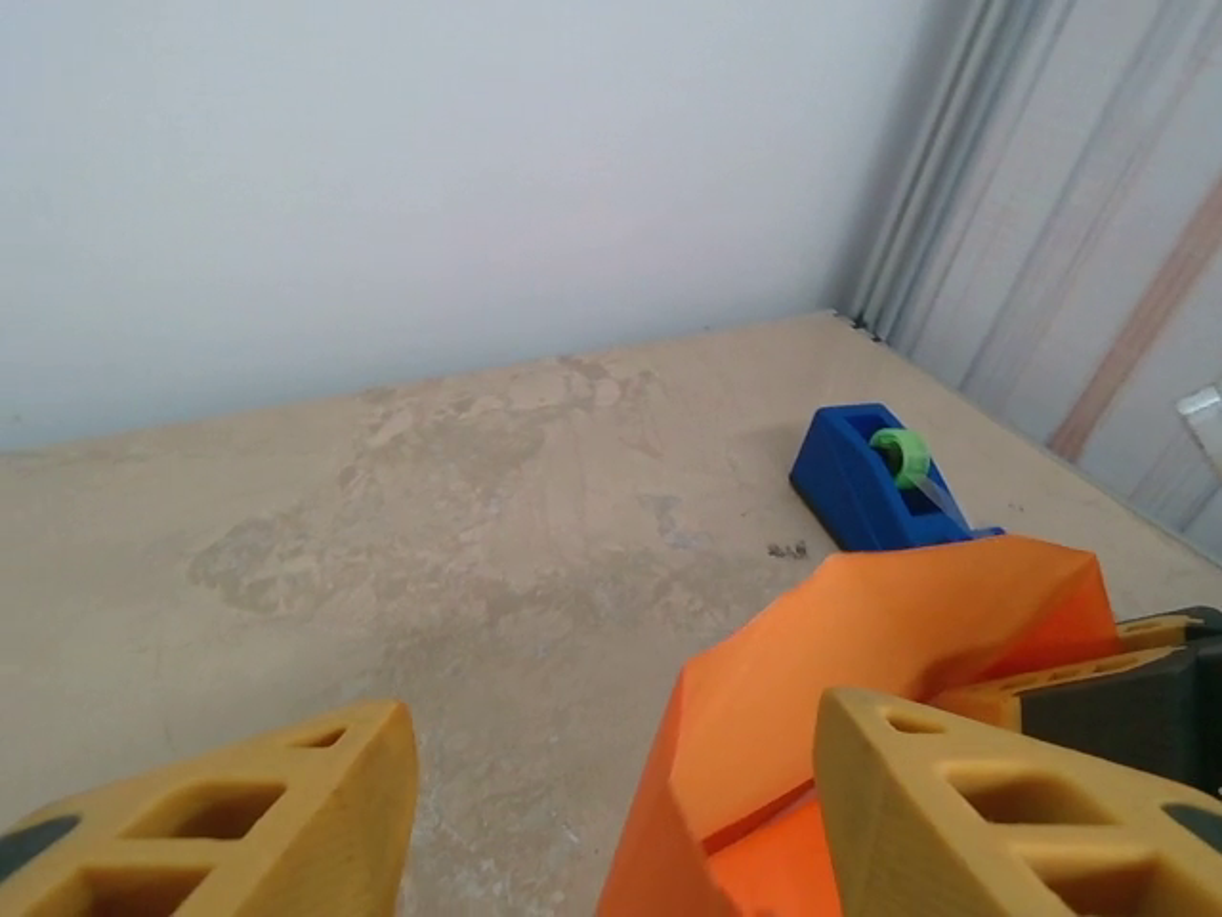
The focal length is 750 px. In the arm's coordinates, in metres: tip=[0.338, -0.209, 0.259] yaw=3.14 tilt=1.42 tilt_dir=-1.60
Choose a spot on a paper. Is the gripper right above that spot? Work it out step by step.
Paper: pixel (888, 633)
Where the gripper would land: below the image
Error right in the image ~ 0.083 m
Error up in the image ~ 0.075 m
Image right, in the arm's axes = (cos(yaw), sin(yaw)) = (cos(3.14), sin(3.14)) = (-1.000, 0.002)
Image up, in the arm's axes = (-sin(yaw), cos(yaw)) = (-0.002, -1.000)
Move = error right * image right + error up * image up = 0.083 * (-1.000, 0.002) + 0.075 * (-0.002, -1.000) = (-0.083, -0.075) m
Target = tip + move = (0.338, -0.209) + (-0.083, -0.075) = (0.255, -0.284) m
Distance to move = sqrt((-0.083)**2 + (-0.075)**2) = 0.112 m
Lined up (within 0.02 m)? 0.112 >= 0.02, so no
